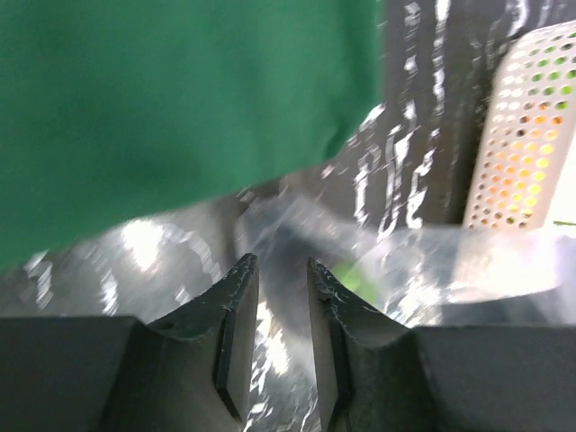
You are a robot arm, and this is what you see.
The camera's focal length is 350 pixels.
Input: is the spot at (175,314) nearer to camera compared to the spot at (101,298)
Return a boolean.
Output: True
Input: Give me the depth of the spot at (338,173). A rough figure will do.
Output: 10 in
Input: depth of the spot at (90,20)
A rough figure will do.
Output: 5 in
Input: What is the depth value of the spot at (394,169)? A rough figure will do.
Output: 11 in
Input: i need the depth for the spot at (284,401)
A rough figure will do.
Output: 12 in
Input: Not the pixel distance, the real one: how far is the spot at (101,298) from the spot at (338,173)? A rough figure will do.
Output: 6 in
Input: i need the depth for the spot at (401,229)
A rough figure will do.
Output: 13 in
